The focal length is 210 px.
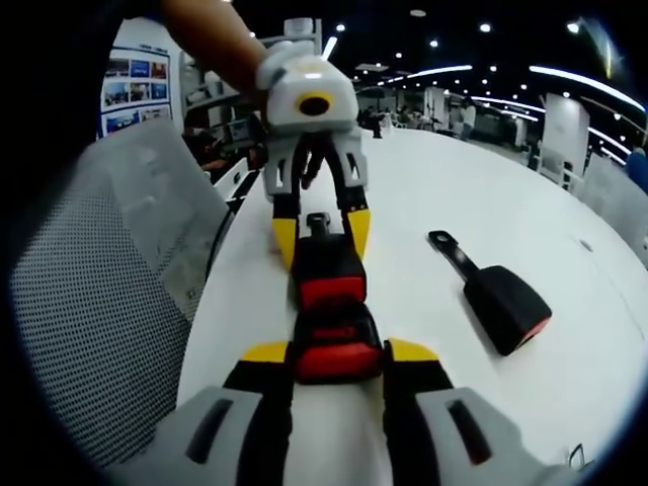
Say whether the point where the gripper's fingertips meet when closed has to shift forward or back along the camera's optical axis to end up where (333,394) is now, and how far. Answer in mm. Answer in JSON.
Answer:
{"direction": "back", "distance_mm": 23}

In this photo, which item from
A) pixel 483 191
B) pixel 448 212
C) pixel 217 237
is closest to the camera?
pixel 217 237

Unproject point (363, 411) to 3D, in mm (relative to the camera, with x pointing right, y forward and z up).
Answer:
(18, 92, -90)

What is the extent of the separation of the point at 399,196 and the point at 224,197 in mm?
554

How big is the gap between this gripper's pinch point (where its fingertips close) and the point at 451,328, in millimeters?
83

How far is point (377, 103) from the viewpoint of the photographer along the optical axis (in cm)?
501.8

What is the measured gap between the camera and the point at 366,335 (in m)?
0.109

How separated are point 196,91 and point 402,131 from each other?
206.9 cm

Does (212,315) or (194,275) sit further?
(194,275)

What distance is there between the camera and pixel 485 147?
3956mm

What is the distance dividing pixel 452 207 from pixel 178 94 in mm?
2580

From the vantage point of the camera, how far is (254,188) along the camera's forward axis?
14.98 inches

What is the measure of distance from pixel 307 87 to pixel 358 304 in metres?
0.158

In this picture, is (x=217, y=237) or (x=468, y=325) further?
(x=217, y=237)

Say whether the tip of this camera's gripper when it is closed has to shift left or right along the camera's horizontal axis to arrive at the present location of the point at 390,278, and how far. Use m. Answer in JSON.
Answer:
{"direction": "right", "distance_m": 0.046}

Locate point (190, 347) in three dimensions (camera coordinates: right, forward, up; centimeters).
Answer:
(-10.5, 12.3, -7.5)

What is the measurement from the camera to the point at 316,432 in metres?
0.083

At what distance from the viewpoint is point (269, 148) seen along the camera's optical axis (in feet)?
0.588

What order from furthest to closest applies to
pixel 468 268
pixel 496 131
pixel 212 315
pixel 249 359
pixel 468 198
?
1. pixel 496 131
2. pixel 468 198
3. pixel 468 268
4. pixel 212 315
5. pixel 249 359

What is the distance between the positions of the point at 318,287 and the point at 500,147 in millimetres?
6657

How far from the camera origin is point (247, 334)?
0.446ft

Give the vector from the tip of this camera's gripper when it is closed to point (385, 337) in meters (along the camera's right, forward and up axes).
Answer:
(0.032, 0.006, 0.002)

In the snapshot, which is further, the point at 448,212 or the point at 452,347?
the point at 448,212

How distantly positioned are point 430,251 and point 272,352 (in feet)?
0.581

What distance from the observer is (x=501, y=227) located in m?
0.236

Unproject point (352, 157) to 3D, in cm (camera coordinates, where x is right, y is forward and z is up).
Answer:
(2.1, 18.7, 8.6)

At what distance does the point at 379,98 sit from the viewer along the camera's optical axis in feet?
16.223
